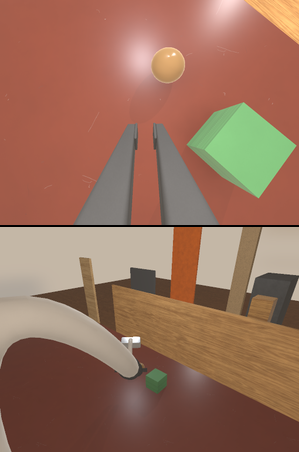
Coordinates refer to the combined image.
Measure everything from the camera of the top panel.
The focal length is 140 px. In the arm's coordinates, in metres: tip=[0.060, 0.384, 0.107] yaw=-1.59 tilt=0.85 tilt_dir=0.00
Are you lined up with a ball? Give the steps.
Ball: pixel (167, 65)
Spot straight below the gripper: (146, 130)
Error right in the picture ≈ 0.026 m
Error up in the picture ≈ 0.072 m
Picture right, in the arm's axes = (cos(yaw), sin(yaw)) = (cos(-1.59), sin(-1.59)) = (-0.019, -1.000)
Picture up, in the arm's axes = (-sin(yaw), cos(yaw)) = (1.000, -0.019)
Move = error right × picture right + error up × picture up = 0.026 × (-0.019, -1.000) + 0.072 × (1.000, -0.019) = (0.072, -0.027) m
Goal = tip + move = (0.060, 0.384) + (0.072, -0.027) = (0.132, 0.357) m
Length of the move = √(0.072² + (-0.027)²) = 0.077 m
Lined up (within 0.02 m)? 0.077 ≥ 0.02, so no
